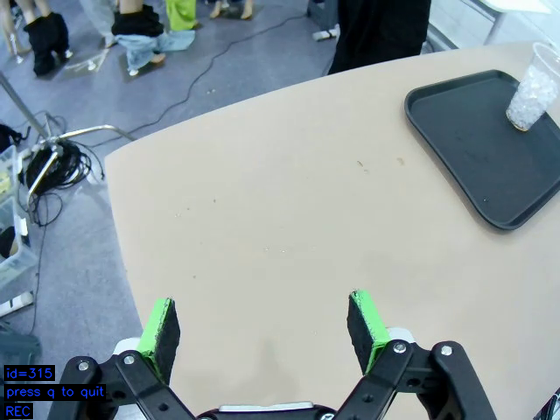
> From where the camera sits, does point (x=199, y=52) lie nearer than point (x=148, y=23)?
No.
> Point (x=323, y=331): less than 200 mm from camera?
No.
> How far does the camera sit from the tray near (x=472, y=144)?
405 mm.
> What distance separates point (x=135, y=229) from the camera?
356 mm.
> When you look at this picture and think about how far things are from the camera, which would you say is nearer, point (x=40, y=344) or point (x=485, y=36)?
Point (x=40, y=344).
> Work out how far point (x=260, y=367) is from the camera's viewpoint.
292 mm.
